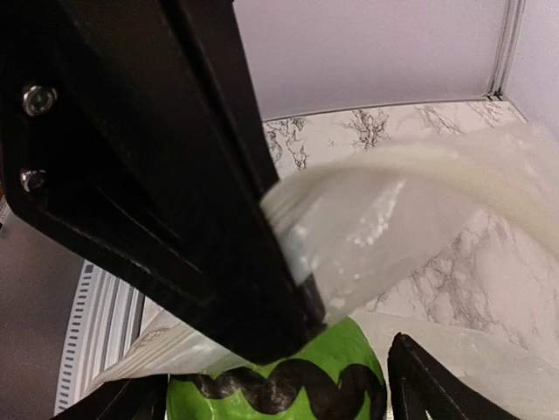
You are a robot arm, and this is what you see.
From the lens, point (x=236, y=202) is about 3.9 cm away.
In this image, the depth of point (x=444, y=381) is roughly 6.2 cm.
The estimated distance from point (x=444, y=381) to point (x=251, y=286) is 6.5 cm.
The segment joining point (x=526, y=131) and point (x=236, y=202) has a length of 64.5 cm.
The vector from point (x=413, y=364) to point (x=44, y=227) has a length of 10.8 cm.
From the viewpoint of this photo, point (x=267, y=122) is 55.3 cm away.
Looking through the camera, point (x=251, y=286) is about 3.9 cm away.
